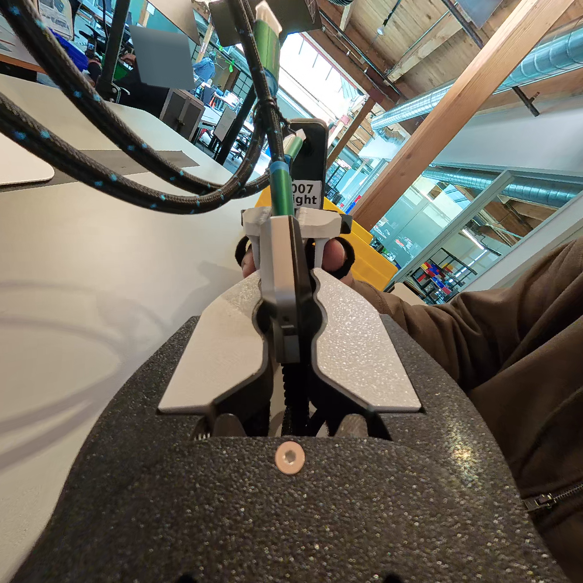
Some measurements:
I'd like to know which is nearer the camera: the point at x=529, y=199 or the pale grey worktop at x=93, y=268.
pale grey worktop at x=93, y=268
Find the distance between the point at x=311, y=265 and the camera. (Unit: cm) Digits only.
18.6
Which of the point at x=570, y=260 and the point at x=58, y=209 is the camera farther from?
point at x=570, y=260
